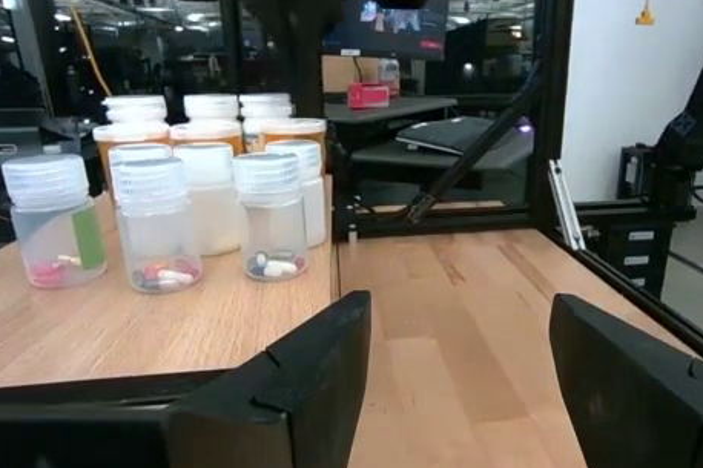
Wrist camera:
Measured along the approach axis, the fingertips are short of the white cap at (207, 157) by 7.1 inches.
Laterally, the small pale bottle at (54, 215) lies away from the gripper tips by 6.8 inches left.
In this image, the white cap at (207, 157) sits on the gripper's left.
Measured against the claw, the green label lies left.
